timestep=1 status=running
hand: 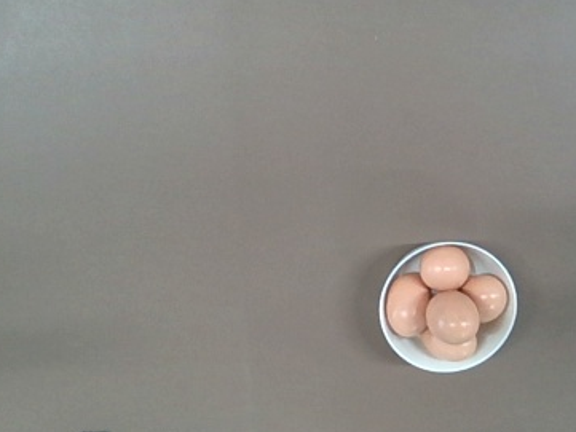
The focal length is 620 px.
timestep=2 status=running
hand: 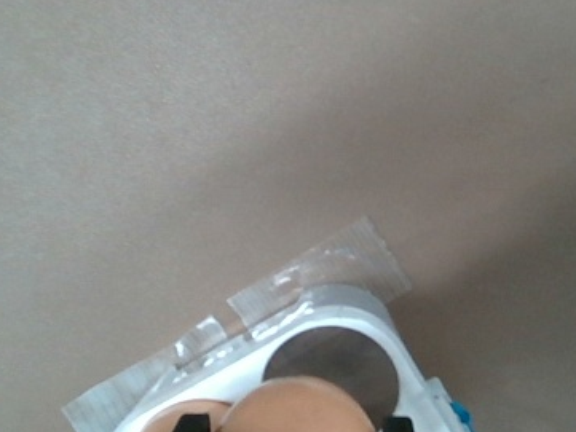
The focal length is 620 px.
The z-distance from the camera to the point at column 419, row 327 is 21.4 centimeters.
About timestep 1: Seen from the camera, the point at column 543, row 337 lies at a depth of 56.3 centimeters.
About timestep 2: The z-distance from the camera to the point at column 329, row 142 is 20.7 centimeters.
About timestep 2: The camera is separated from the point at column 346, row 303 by 18.8 centimeters.
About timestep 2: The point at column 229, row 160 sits 21.1 centimeters from the camera.
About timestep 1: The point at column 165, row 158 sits 55.6 centimeters from the camera.
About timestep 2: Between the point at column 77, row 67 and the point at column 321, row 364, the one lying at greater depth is the point at column 77, row 67.
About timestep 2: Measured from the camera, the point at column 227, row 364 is 18.8 centimeters away.
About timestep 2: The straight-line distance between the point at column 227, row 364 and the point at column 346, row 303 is 4.1 centimeters.
